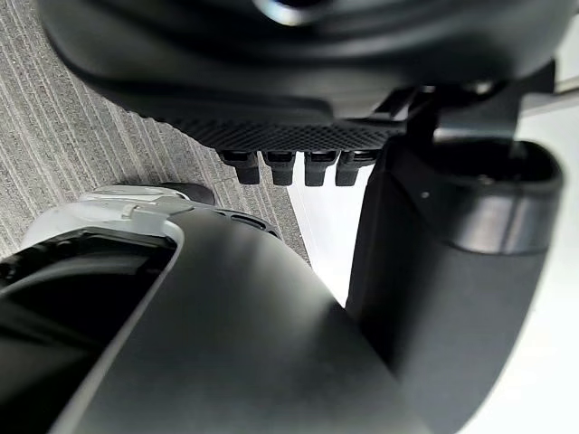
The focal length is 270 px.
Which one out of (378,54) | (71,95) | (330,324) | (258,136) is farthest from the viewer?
(71,95)

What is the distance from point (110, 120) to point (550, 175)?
62.9 cm

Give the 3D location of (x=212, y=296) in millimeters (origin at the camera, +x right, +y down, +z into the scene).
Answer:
(-20, 15, 62)

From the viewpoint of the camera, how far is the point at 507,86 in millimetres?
47

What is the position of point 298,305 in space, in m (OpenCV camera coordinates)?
(-0.001, 0.017, 0.064)

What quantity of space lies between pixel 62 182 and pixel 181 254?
586 mm

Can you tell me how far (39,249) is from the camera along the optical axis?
101mm

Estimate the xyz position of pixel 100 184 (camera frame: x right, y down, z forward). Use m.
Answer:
(-0.378, -0.088, 0.512)

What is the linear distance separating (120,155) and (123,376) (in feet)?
1.921

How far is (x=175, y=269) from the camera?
71 mm

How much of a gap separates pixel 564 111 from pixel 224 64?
0.568ft

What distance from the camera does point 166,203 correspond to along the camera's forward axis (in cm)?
15.5

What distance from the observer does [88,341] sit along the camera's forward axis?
0.216 feet

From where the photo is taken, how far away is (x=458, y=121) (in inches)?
1.87

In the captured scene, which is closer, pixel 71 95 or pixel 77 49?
pixel 77 49

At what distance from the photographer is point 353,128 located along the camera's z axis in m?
0.071

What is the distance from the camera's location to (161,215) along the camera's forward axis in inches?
5.09

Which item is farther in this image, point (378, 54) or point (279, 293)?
point (279, 293)

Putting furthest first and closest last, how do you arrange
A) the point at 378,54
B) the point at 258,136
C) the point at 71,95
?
the point at 71,95, the point at 258,136, the point at 378,54

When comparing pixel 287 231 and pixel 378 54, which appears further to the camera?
pixel 287 231

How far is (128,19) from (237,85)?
17 millimetres

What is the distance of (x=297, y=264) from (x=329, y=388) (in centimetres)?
4.1

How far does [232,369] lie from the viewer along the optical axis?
0.154ft
